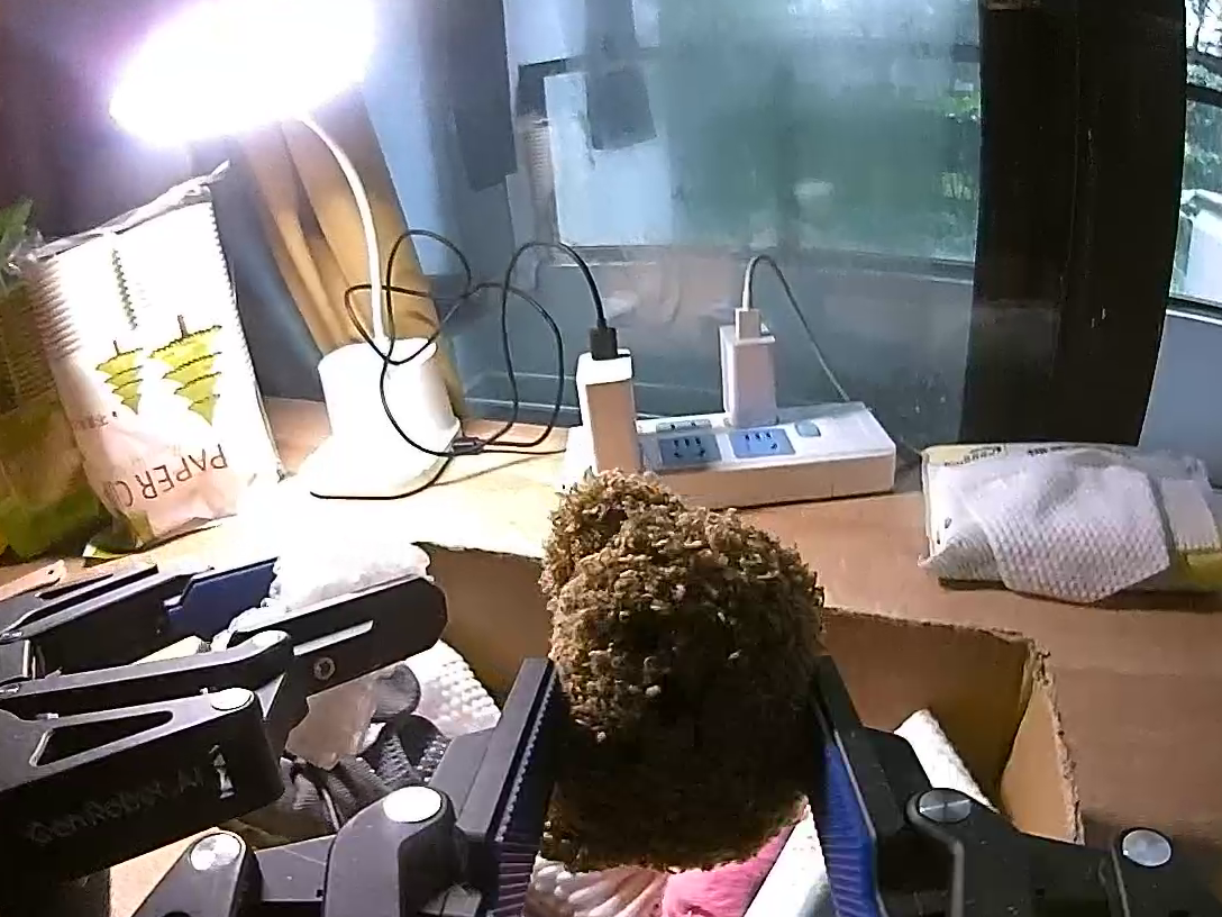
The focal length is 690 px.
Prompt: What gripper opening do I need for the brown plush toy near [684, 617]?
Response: 1.6 inches

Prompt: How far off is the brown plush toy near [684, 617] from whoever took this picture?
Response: 4.1 inches

